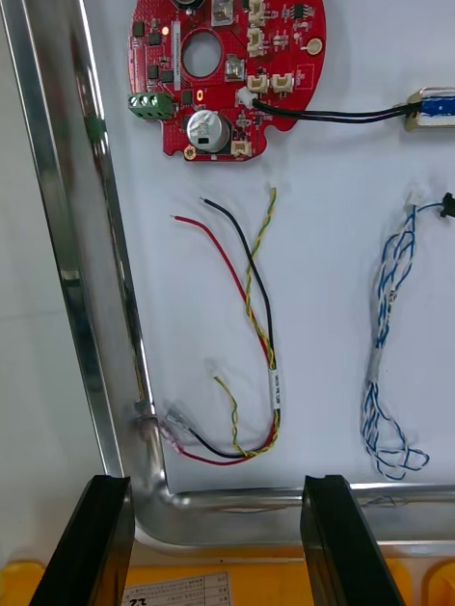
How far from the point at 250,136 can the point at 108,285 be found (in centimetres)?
10.1

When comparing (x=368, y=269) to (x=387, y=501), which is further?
(x=387, y=501)

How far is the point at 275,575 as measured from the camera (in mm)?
252

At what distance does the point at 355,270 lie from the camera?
19.7 cm

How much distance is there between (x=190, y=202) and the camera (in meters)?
0.194

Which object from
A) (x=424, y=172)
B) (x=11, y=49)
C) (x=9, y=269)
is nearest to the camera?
(x=11, y=49)

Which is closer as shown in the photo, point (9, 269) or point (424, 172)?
point (424, 172)

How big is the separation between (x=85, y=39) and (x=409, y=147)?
161 mm

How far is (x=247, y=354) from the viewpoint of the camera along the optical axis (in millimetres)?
214

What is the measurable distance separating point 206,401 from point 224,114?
15.4 cm

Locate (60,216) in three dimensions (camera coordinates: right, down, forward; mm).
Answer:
(-75, -39, 169)

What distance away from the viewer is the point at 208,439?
0.232 meters

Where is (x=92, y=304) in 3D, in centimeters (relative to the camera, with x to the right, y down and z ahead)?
(-6.6, 0.1, 18.4)

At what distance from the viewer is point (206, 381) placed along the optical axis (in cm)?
22.1

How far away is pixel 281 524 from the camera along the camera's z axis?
22.3cm

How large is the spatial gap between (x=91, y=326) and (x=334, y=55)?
0.168 meters

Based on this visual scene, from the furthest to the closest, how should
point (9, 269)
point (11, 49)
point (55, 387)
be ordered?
point (55, 387), point (9, 269), point (11, 49)

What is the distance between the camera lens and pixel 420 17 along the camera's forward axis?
165mm

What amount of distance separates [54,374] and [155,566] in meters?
0.161

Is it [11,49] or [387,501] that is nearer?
[11,49]

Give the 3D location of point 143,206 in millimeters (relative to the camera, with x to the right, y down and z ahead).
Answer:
(-44, -50, 197)

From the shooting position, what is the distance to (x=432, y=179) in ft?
0.600

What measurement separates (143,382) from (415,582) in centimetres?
22.7
